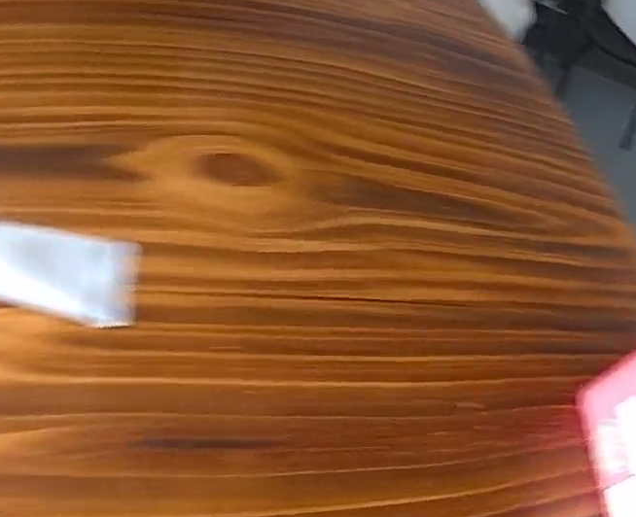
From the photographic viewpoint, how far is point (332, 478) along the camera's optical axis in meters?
0.237

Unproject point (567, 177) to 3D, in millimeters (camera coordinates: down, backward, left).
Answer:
(-72, -459, -204)

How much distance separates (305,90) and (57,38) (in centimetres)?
17.0

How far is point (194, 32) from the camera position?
0.406 metres

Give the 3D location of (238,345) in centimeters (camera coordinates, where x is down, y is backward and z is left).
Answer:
(3.8, -26.0, 3.5)

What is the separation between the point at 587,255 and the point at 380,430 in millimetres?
238

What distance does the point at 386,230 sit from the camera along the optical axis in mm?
338

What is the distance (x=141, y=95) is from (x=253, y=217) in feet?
0.363

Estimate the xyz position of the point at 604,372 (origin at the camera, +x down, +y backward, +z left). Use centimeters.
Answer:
(6.2, -34.0, -18.1)

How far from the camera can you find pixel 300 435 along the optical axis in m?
0.244

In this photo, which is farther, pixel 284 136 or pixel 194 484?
pixel 284 136

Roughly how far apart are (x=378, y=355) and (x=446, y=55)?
33.5 cm

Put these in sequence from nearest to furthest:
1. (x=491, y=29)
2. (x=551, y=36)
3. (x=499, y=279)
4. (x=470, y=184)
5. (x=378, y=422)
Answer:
(x=378, y=422), (x=499, y=279), (x=470, y=184), (x=491, y=29), (x=551, y=36)

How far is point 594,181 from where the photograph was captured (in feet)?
1.563

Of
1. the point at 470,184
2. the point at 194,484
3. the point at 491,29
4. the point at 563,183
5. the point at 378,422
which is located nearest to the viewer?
the point at 194,484

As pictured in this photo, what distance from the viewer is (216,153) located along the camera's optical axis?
13.05 inches

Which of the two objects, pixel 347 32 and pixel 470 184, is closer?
pixel 470 184

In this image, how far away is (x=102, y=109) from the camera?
0.326 metres

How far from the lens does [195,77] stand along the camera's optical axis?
0.371 m

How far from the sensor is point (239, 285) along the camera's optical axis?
28.0 centimetres

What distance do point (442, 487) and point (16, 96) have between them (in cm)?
31.2

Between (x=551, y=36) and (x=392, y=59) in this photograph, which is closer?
(x=392, y=59)

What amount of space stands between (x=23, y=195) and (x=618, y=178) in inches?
89.34
